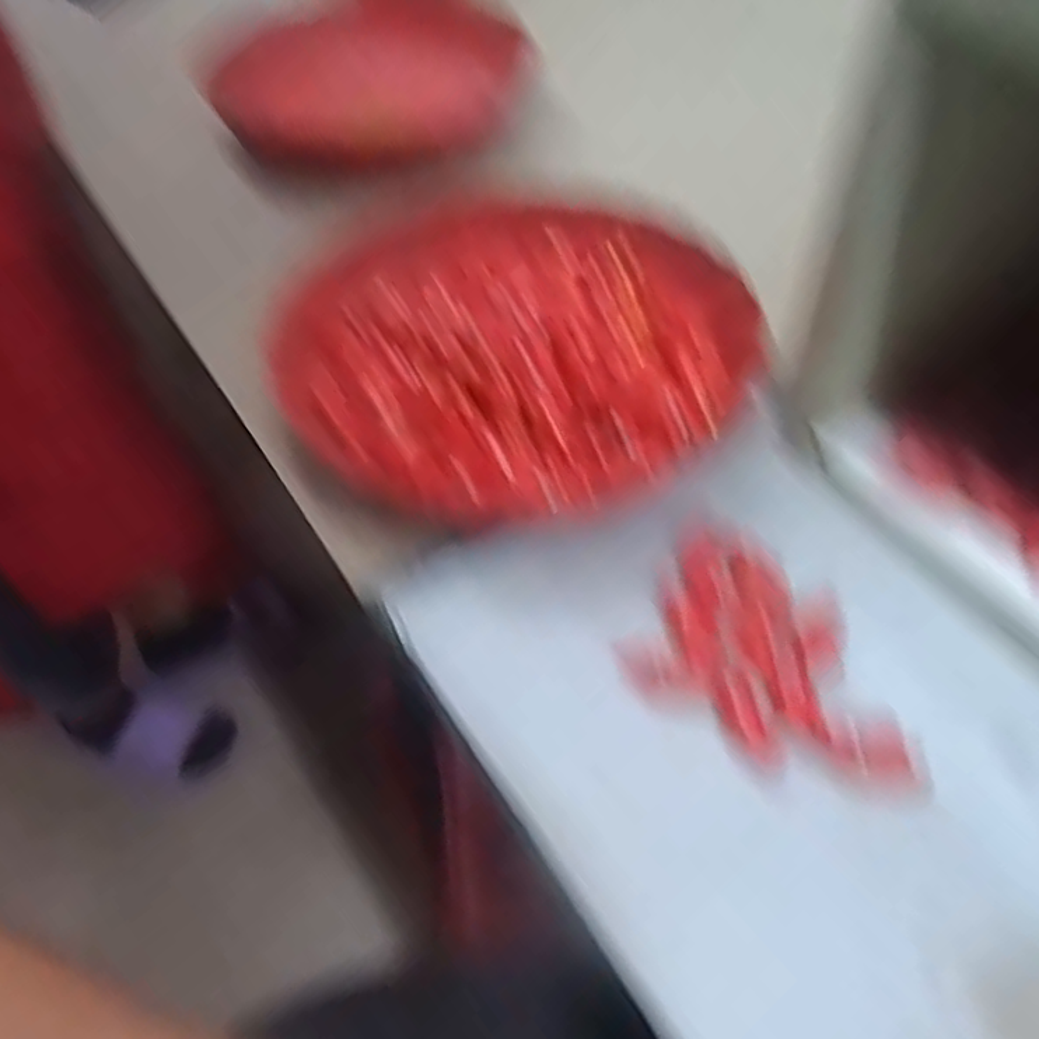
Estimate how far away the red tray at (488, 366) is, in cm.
46.6
